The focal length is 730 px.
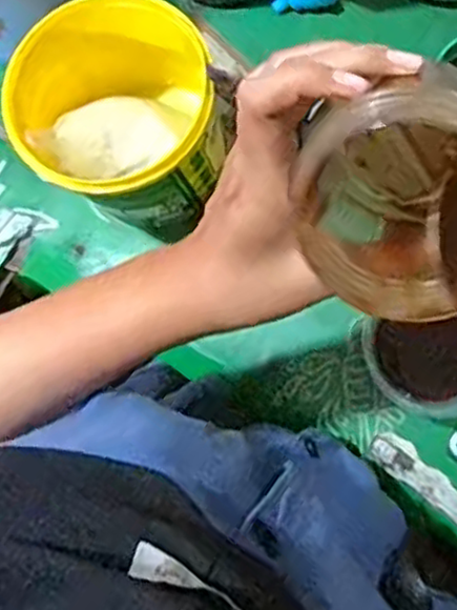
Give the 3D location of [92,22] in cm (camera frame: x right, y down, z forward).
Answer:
(-9.7, -20.1, 50.7)

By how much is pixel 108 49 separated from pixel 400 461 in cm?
38.4

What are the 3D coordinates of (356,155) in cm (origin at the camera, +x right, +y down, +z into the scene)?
(6.1, -7.1, 33.8)

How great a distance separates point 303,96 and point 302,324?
0.34 meters

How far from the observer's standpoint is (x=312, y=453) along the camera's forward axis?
492 mm

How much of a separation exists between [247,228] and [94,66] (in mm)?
302

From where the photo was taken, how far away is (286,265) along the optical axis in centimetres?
32.6

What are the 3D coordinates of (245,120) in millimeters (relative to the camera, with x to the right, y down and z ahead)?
(7, -72, 280)

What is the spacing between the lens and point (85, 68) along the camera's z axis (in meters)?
0.55

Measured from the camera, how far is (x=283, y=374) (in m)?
0.60

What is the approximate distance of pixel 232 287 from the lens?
0.34m

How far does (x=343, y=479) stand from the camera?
0.49 metres

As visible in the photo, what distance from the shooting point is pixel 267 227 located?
0.32m

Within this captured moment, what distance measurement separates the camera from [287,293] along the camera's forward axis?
335 mm

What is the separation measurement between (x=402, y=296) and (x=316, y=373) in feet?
1.01

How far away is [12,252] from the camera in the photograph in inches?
25.12
